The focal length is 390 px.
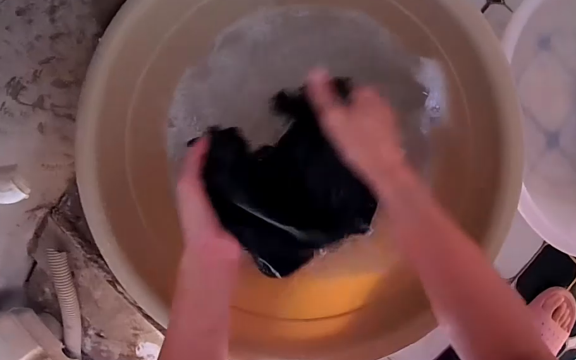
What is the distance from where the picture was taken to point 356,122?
12.53 inches

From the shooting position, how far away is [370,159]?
311 millimetres

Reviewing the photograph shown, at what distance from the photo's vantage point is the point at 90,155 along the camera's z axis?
37.6cm

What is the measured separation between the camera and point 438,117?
41.5 cm

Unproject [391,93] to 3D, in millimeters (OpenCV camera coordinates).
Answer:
(122, -102, 439)

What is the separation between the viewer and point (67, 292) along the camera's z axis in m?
0.535

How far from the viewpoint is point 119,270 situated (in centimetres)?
39.0

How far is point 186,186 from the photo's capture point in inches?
13.17

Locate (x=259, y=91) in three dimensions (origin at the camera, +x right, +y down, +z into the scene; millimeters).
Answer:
(-35, -106, 459)

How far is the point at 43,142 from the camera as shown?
0.418 m

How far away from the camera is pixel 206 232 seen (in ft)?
1.092
